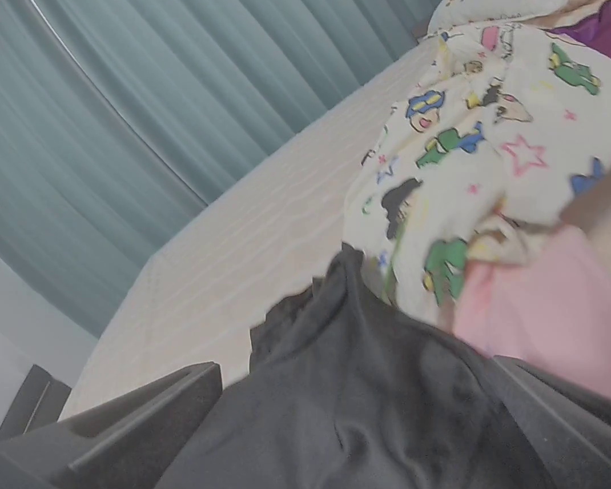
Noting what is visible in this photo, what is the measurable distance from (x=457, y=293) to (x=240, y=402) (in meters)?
0.197

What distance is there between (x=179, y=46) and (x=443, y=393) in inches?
61.50

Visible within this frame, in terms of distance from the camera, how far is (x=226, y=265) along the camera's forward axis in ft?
1.815

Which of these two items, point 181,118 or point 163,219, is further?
point 163,219

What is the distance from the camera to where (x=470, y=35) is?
0.196 m

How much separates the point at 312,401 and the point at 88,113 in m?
1.757

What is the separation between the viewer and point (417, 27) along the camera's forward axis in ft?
3.624

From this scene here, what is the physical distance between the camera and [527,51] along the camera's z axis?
0.148m

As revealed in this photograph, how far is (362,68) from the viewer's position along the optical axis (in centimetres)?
123.4

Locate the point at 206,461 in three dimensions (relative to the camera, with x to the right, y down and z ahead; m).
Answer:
(-0.090, 0.189, 0.225)

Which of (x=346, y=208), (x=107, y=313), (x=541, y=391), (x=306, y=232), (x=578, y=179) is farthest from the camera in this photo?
(x=107, y=313)

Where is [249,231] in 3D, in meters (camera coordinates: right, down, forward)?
(-0.114, -0.025, 0.597)

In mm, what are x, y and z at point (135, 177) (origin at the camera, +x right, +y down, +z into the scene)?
(-935, -345, 1484)

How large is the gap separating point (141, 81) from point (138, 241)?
3.011ft

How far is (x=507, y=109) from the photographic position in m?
0.139

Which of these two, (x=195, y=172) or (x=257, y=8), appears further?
(x=195, y=172)

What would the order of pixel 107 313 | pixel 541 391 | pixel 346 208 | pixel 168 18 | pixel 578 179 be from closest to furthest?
pixel 541 391 < pixel 578 179 < pixel 346 208 < pixel 168 18 < pixel 107 313

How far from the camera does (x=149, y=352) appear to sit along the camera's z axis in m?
0.517

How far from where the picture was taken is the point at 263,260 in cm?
45.2

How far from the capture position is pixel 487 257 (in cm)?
12.7

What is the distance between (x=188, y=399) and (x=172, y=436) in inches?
0.46

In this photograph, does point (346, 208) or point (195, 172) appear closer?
point (346, 208)

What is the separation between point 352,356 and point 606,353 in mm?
137
